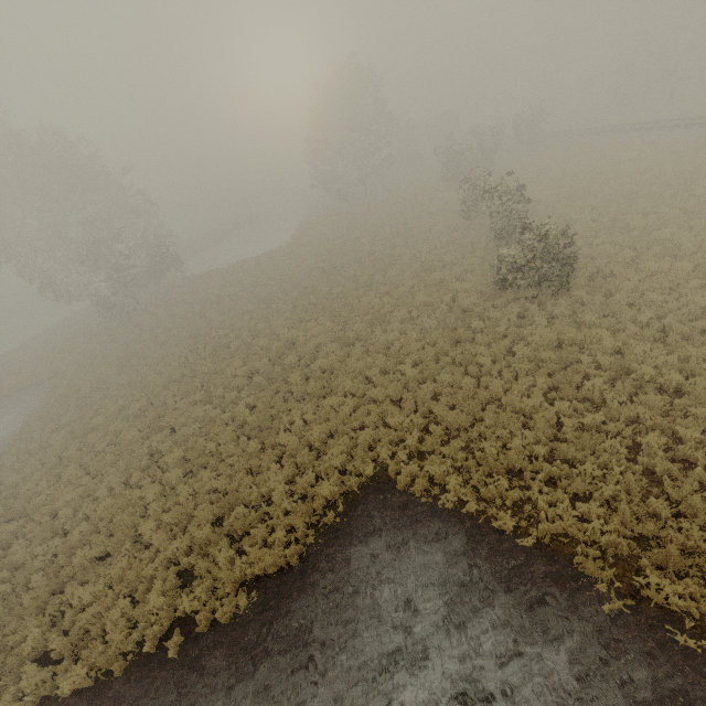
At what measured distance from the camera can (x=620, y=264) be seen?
1452cm

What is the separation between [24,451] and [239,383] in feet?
42.9

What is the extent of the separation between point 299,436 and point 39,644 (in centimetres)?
869

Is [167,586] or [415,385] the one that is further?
[415,385]

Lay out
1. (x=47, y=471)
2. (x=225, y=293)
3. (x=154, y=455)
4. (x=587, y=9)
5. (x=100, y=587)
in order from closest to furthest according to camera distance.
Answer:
(x=100, y=587)
(x=154, y=455)
(x=47, y=471)
(x=225, y=293)
(x=587, y=9)

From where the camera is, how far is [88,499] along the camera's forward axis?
1369cm

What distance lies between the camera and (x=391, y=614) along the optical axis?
762 centimetres

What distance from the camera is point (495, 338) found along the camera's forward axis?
1337 centimetres

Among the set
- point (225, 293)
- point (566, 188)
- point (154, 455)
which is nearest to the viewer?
point (154, 455)

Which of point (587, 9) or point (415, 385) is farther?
point (587, 9)

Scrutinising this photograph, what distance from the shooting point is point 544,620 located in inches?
263

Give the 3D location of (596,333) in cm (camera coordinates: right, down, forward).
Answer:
(832, -66, 1208)

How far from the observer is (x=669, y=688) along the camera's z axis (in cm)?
553

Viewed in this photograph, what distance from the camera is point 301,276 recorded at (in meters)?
28.1

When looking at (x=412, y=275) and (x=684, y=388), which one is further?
(x=412, y=275)

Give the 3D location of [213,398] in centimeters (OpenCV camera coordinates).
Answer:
(-650, 213, 1644)

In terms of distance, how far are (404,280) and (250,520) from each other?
14.4m

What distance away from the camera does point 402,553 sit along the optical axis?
8.56m

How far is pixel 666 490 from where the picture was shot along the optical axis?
24.3 ft

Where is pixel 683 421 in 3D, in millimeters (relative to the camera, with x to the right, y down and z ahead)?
(7941, 1657, 8484)

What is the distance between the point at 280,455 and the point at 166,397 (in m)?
9.64
